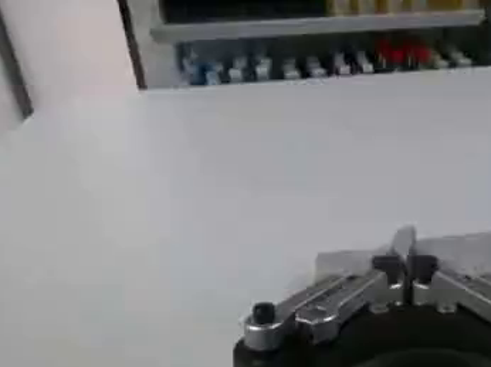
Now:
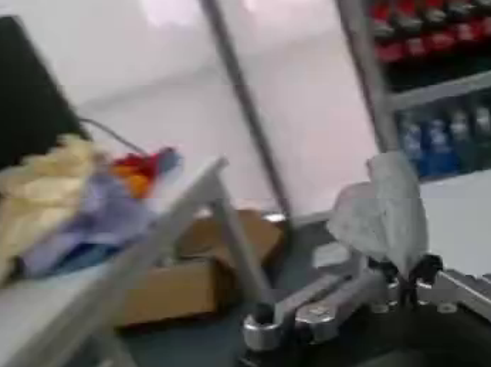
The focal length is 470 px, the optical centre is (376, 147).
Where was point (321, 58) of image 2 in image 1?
out of view
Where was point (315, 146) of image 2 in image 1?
[84, 77]
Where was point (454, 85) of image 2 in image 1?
[233, 27]
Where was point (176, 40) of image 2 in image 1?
out of view
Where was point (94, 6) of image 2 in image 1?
out of view
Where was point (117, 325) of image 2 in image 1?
out of view
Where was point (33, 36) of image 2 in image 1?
out of view
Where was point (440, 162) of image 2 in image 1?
hidden
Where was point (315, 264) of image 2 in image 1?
hidden
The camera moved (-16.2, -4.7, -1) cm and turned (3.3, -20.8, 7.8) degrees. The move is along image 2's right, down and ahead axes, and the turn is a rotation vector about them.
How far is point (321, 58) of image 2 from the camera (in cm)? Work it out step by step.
Same point in image 1: out of view, so can't triangulate
Depth ≈ 194.8 cm
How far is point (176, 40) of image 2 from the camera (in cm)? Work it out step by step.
Same point in image 1: out of view, so can't triangulate
Depth ≈ 198.2 cm
